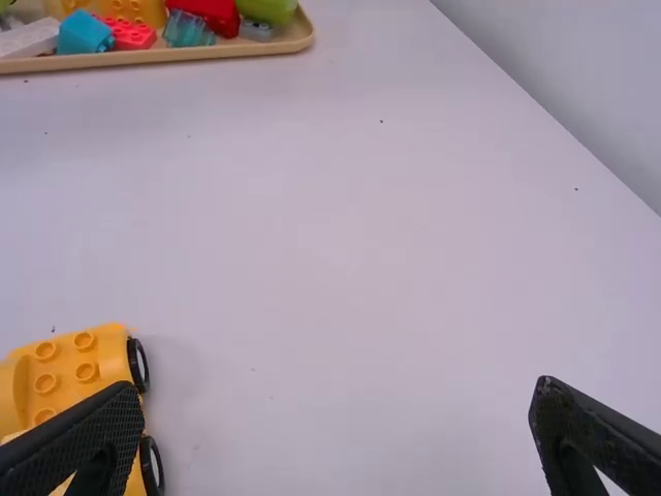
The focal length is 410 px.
1. To get the tool pointing straight at the wooden tray at (294,38), which way do I go and by how much? [centimetres]
4.1cm to the left, 9.0cm up
2. what is distance of the wooden tray at (294,38) to the camera
[centimetres]
Approx. 41.9cm
